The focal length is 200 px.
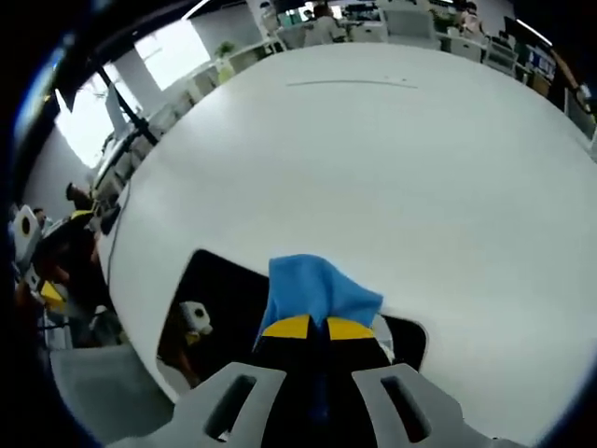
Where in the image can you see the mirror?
[220,288]

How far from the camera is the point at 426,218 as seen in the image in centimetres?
14.5

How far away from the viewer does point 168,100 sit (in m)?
2.775

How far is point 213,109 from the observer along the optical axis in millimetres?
441

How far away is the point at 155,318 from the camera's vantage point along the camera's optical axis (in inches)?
6.45

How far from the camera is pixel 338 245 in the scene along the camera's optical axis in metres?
0.156

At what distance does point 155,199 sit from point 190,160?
0.102m

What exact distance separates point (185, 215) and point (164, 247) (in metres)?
0.054

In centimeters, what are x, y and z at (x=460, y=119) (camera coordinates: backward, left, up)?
(-19.5, -23.0, 16.4)

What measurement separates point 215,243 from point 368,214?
15.3 centimetres

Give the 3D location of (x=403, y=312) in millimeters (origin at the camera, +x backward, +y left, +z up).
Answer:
(-117, -67, -59)

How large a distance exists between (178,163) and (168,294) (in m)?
0.272

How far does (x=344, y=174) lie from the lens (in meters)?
0.190

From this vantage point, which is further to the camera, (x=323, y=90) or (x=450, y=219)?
(x=323, y=90)

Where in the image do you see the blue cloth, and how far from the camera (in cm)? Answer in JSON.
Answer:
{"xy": [312, 287], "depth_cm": 11.4}

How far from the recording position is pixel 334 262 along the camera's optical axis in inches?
5.89

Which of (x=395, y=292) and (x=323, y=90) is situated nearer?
(x=395, y=292)

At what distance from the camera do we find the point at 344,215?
0.550 feet

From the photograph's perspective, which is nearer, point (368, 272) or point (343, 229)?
point (368, 272)
